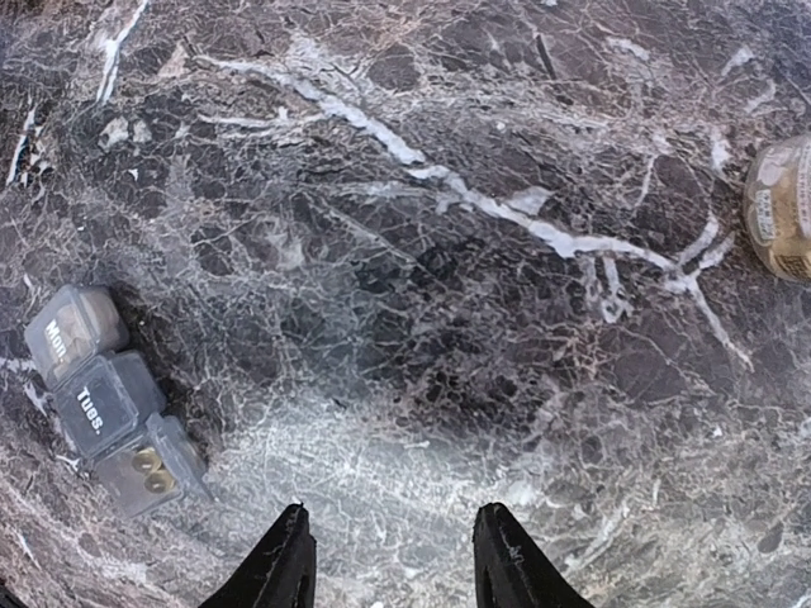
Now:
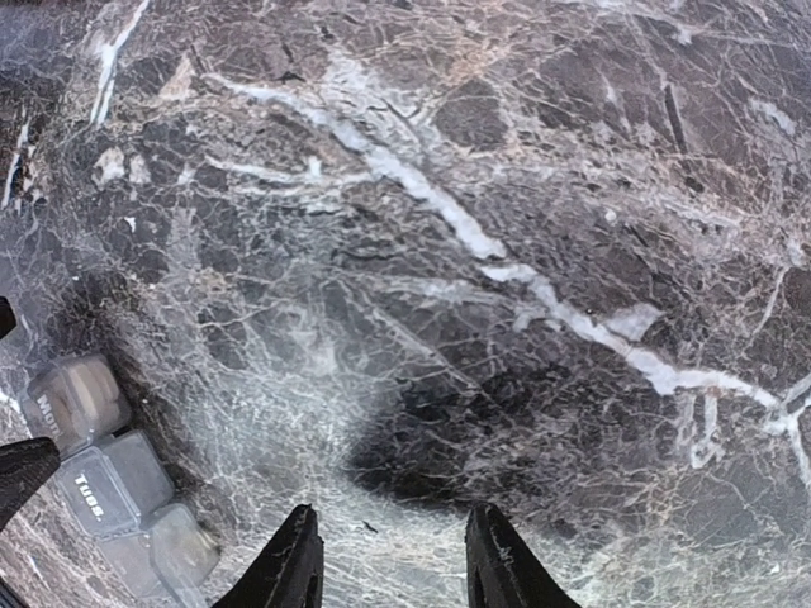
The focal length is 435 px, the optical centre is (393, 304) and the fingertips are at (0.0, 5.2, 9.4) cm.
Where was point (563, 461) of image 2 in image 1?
[492, 319]
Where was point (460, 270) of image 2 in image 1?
[392, 173]
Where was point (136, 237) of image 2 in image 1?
[138, 184]
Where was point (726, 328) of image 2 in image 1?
[609, 203]
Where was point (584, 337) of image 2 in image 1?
[492, 214]
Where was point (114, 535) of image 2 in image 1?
[112, 447]
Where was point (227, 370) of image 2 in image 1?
[215, 278]
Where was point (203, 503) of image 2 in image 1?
[192, 412]
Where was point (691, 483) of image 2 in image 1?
[609, 337]
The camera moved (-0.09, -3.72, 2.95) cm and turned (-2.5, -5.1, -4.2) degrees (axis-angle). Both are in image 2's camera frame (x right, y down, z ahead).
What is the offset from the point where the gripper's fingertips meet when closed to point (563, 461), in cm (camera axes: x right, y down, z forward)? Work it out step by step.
In image 1: (492, 319)
Lens distortion: too large to triangulate
Estimated depth ≈ 9.7 cm
Right of the camera ≈ 4.2 cm
Down from the camera ≈ 3.9 cm
Offset = (right, down, depth) - fingertips = (4.2, 3.9, 9.7) - (0.0, 5.2, 9.4) = (4.2, -1.3, 0.3) cm
Would closing now pinch that exact spot? maybe
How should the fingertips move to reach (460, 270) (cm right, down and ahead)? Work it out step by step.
In image 1: (392, 173)
Lens distortion: small
Without the rotation = (392, 173) rotated by (2.5, 5.1, 4.2) degrees = (442, 153)
Parallax in y = 153 - 270 = -117 px
Pixels from centre = 153 - 304 = -151 px
Depth = (focal length × move down - pixels from centre × move ahead) / parallax = (435 × (-3.72) - (-151) × 2.95) / (-117) = (-1618.2 - (-445.45)) / (-117) = -1172.75 / (-117) = 10.0 cm
Right of the camera = (x - centre x) × depth / focal length = (460 - 393) × 10.0 / 435 = 1.5 cm
Down from the camera = (y - centre y) × depth / focal length = (270 - 304) × 10.0 / 435 = -0.8 cm
Offset = (right, down, depth) - fingertips = (1.5, -0.8, 10.0) - (0.0, 5.2, 9.4) = (1.5, -6.0, 0.6) cm
Would closing now pinch that exact spot? no
